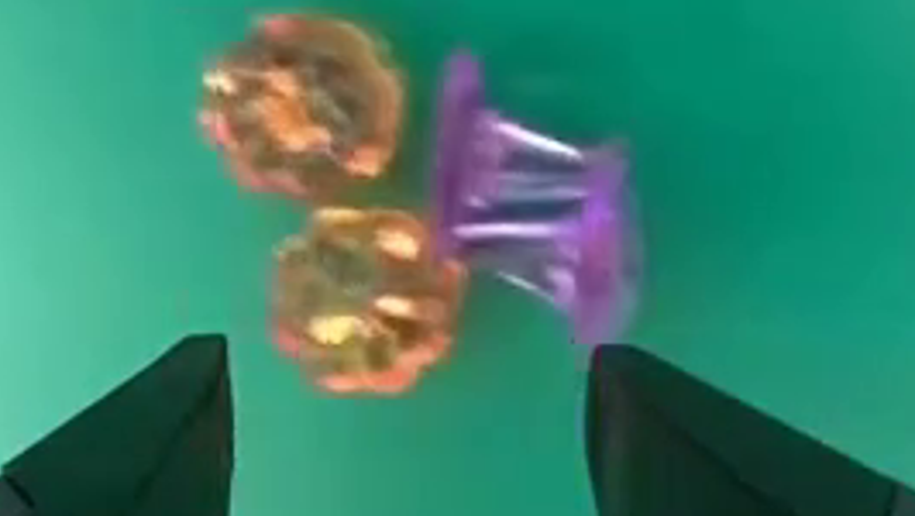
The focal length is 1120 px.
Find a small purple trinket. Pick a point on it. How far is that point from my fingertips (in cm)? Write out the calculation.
Where the fingertips would meet: at (421, 388), depth ≈ 10.9 cm
Small purple trinket: at (531, 197), depth ≈ 11.7 cm
Forward = object depth − fingertip depth = 11.7 − 10.9 = 0.8 cm
Right of the fingertips ≈ 1.2 cm
Down from the fingertips ≈ -1.9 cm
Total distance = √(forward² + right² + down²) = √(0.8² + 1.2² + (-1.9)²) = 2.4 cm
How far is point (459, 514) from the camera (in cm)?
13.0
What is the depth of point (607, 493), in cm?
9.7
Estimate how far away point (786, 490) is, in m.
0.072
